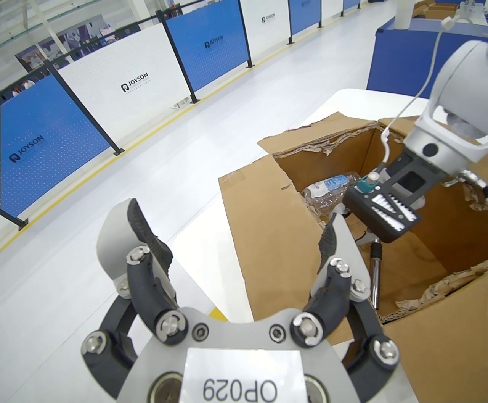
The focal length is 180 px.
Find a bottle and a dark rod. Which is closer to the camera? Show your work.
Bottle: pixel (324, 195), depth ≈ 40.3 cm
Dark rod: pixel (160, 14), depth ≈ 204.1 cm
Comparison: 40.3 < 204.1
Closer: bottle
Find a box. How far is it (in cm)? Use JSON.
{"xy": [280, 235], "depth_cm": 24.5}
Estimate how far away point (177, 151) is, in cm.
202.5
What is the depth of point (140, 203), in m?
1.636
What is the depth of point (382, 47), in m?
0.797
